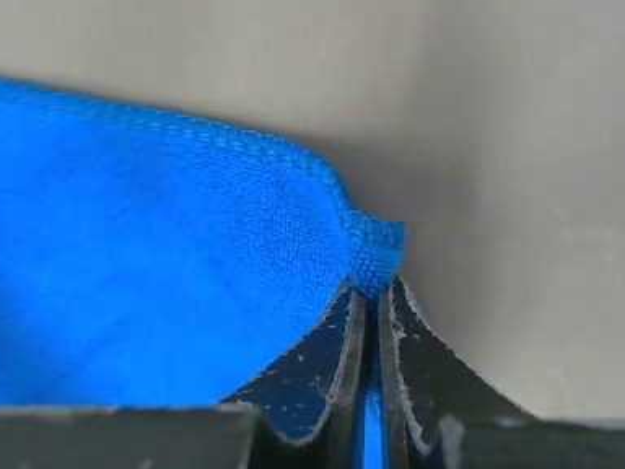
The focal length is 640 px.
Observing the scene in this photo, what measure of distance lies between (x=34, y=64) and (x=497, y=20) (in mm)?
112

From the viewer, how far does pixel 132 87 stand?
0.159 metres

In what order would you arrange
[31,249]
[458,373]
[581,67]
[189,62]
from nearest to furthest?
[458,373], [581,67], [189,62], [31,249]

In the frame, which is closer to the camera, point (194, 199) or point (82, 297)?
point (194, 199)

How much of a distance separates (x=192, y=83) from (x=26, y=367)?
9.7 cm

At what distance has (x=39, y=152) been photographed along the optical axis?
0.166m

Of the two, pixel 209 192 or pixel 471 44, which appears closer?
pixel 471 44

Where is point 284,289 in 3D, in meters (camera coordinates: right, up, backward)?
(-0.007, -0.013, -0.163)

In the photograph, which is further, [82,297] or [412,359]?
[82,297]

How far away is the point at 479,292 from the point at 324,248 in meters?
0.040

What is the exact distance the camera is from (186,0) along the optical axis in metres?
0.149

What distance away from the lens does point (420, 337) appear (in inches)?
4.01

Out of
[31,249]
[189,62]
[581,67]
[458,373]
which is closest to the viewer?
[458,373]

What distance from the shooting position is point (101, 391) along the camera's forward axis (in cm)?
19.1

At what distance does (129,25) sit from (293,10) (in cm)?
4.0

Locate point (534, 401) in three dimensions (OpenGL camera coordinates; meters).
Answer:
(0.058, -0.043, -0.162)

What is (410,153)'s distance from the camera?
14.8 cm

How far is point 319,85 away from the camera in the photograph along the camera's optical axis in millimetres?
148

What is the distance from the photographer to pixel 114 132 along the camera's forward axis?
15.8 cm

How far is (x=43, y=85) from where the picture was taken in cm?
16.5

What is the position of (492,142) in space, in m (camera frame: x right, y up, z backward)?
(0.041, 0.021, -0.142)

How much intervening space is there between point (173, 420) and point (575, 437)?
21mm
